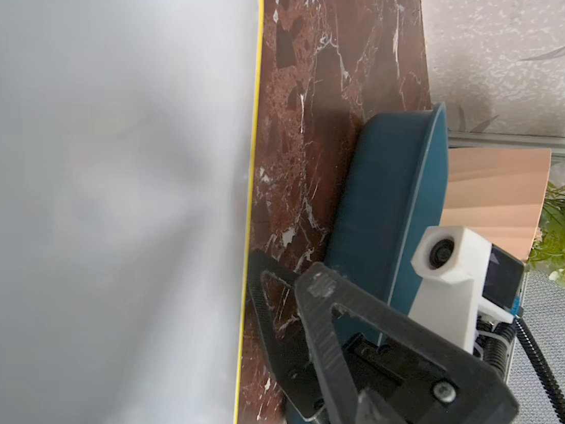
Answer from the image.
1. is the spot at [346, 118] more distant from the lens than the spot at [286, 159]
Yes
2. how much further back is the spot at [372, 29] compared to the spot at [243, 210]
14.9 cm
3. Between the spot at [257, 44] and the spot at [536, 19], which is nearer the lens?
The spot at [257, 44]
